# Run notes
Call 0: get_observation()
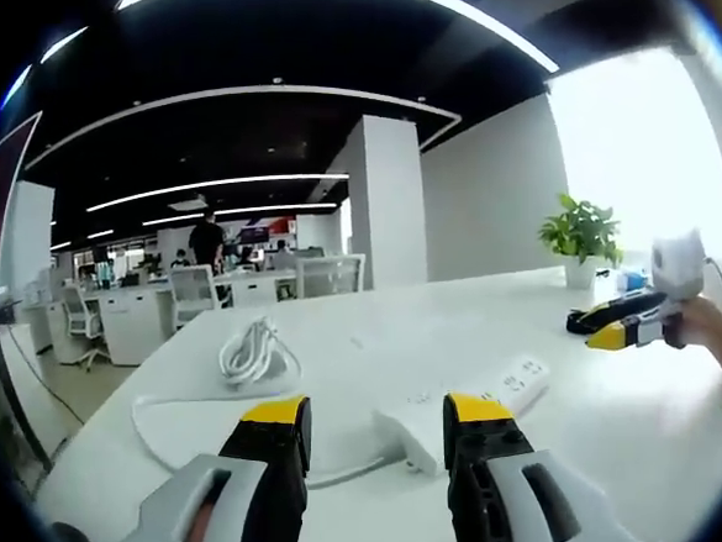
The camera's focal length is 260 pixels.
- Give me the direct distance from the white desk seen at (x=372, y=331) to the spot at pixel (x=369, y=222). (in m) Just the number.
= 2.70
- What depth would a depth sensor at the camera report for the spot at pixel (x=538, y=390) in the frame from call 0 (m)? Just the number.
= 0.22
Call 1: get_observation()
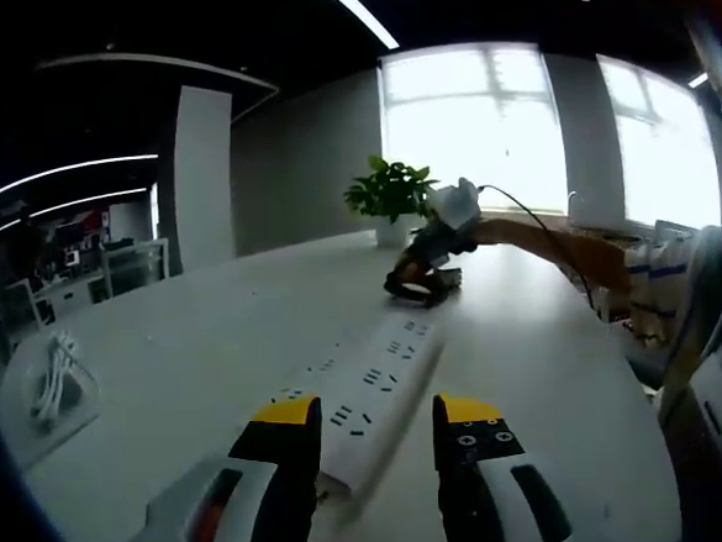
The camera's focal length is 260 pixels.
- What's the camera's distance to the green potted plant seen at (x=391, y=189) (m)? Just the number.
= 0.96
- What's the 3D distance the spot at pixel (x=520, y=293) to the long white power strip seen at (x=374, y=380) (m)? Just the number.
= 0.36
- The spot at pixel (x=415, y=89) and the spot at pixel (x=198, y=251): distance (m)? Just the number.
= 2.93
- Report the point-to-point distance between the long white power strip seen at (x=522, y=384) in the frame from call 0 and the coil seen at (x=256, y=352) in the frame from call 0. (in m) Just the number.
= 0.35
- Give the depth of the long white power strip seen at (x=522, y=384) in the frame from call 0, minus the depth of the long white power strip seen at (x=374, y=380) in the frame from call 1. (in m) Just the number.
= 0.04
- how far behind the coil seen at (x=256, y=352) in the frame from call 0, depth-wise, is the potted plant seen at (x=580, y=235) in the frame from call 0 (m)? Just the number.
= 0.35
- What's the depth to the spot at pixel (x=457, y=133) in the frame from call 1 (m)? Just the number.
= 1.98
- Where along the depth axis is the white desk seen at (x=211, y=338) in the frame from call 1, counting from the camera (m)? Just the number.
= 0.31
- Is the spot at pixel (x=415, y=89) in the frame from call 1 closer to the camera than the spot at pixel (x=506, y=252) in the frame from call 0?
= Yes.
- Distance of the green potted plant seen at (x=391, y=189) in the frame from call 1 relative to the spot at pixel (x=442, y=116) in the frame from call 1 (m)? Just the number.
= 1.64
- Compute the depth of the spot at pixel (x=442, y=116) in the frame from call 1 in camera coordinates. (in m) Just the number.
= 2.01
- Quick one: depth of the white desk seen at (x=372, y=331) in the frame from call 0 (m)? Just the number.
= 0.54
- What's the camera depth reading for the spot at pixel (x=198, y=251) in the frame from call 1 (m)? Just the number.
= 2.64
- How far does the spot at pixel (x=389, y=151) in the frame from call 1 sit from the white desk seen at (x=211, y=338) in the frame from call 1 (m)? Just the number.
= 2.44
